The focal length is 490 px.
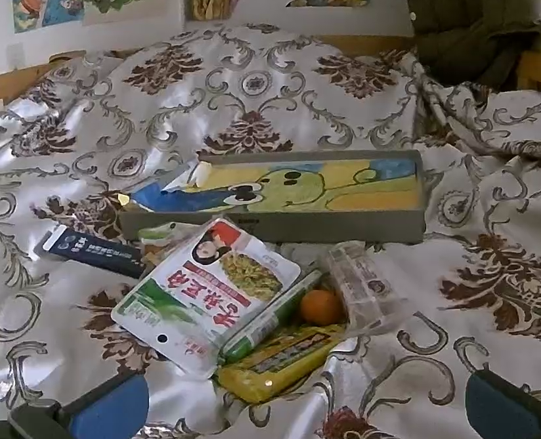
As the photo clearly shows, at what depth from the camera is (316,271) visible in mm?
442

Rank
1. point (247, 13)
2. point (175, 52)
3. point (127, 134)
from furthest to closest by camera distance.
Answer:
1. point (247, 13)
2. point (175, 52)
3. point (127, 134)

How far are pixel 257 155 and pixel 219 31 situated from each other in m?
0.45

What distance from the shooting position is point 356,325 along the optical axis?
1.129 ft

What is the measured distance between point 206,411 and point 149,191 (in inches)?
15.41

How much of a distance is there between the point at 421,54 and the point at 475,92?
0.27 m

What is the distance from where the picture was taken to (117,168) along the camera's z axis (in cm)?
76.6

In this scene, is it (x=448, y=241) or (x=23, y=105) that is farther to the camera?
(x=23, y=105)

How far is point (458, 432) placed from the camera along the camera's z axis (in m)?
0.26

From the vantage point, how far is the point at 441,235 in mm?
520

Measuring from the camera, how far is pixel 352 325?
1.131ft

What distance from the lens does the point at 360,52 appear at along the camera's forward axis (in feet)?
4.22

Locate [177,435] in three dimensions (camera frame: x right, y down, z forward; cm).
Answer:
(-6.0, 13.4, 28.4)

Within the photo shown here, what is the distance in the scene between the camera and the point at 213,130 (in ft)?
2.79

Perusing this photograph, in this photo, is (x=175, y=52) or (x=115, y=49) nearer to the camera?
(x=175, y=52)

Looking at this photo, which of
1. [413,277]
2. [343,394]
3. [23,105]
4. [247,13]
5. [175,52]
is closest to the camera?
[343,394]

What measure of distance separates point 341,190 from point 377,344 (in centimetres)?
34.7

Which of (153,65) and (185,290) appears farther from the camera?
(153,65)

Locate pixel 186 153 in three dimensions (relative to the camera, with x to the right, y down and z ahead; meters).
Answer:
(-0.139, -0.109, 0.805)

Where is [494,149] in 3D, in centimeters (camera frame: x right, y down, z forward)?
(32.5, -10.7, 66.2)

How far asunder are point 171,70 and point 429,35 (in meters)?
0.58

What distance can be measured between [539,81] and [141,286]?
0.77 metres

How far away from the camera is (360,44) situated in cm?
129.1
